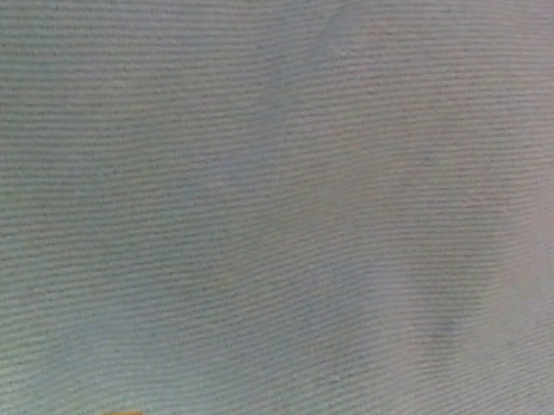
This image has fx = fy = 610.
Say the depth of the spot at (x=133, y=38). 12.5 cm
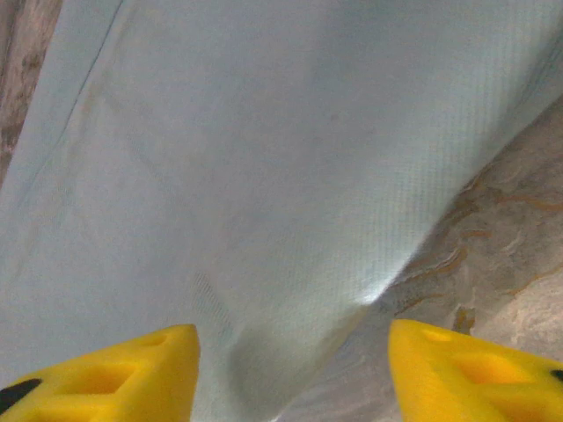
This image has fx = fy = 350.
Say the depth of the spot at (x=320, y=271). 13.7 cm
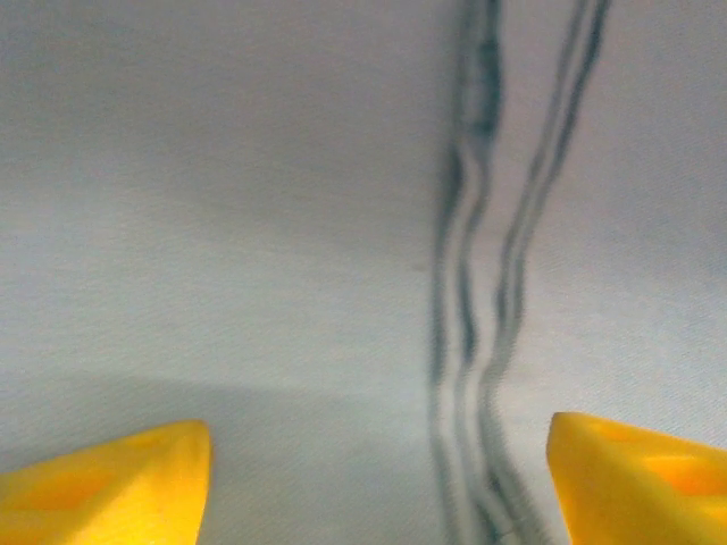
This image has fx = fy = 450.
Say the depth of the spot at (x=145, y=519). 7.0 cm
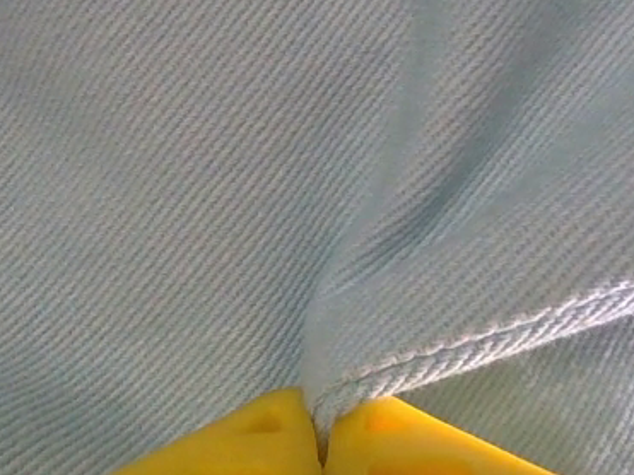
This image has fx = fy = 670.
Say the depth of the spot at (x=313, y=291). 10.8 cm
